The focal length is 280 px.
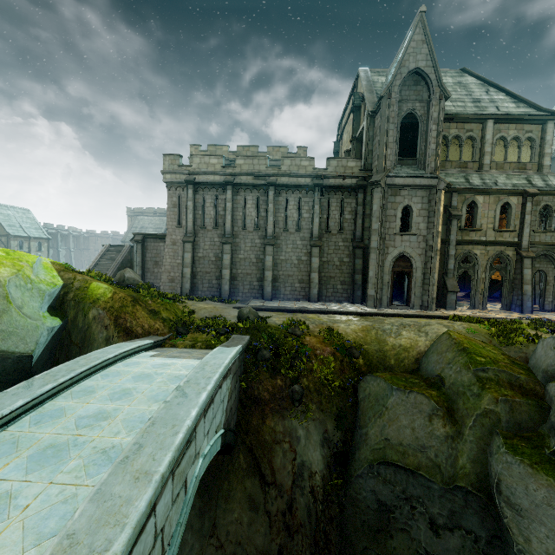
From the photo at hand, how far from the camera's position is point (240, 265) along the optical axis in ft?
70.5

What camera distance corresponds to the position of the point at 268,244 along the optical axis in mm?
20734

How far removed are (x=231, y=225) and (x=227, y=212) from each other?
3.34 feet

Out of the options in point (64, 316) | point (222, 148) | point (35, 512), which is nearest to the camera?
point (35, 512)

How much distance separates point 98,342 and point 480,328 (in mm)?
16971

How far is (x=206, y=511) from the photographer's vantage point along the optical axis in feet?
29.7

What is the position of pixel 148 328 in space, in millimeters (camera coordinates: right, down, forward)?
(-5188, 2044, 11180)

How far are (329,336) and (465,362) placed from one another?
533cm

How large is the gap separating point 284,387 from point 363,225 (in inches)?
557

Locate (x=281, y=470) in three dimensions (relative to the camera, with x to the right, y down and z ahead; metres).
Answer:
(0.14, 6.72, 9.67)

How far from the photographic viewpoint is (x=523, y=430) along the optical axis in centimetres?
765

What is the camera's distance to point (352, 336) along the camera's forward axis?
1394cm

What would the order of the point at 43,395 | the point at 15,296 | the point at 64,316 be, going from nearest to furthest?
the point at 43,395 → the point at 15,296 → the point at 64,316

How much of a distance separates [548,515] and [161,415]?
334 inches

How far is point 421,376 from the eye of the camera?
36.9 ft

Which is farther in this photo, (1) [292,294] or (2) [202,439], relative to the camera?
(1) [292,294]

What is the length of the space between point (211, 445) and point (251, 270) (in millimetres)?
15771

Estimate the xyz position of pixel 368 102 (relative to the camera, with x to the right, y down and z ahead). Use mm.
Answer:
(6893, -13164, 20906)

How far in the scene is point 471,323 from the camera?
561 inches

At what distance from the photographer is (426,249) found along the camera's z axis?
18.8 meters

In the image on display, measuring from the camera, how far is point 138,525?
118 inches

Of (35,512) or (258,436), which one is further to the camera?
(258,436)

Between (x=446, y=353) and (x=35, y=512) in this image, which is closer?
(x=35, y=512)
